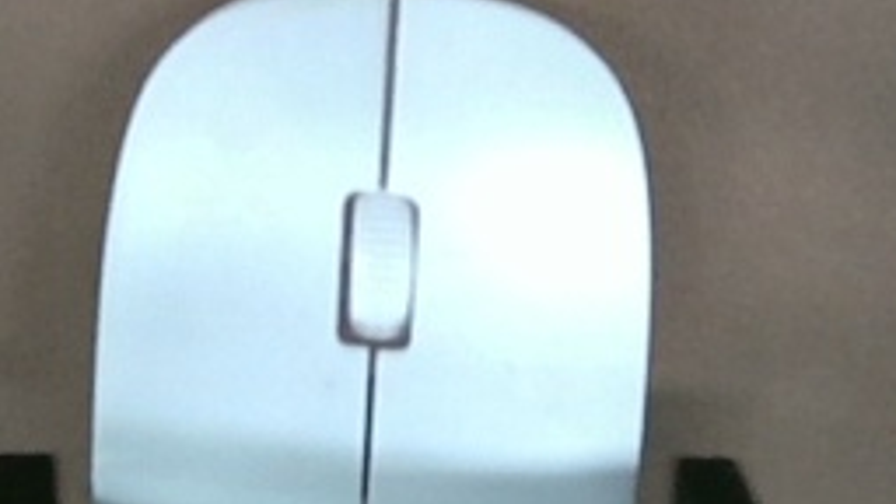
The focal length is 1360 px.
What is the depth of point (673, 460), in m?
0.161
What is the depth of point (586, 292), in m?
0.133
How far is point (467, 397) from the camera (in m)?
0.134
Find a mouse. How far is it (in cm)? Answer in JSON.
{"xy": [379, 292], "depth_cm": 13.3}
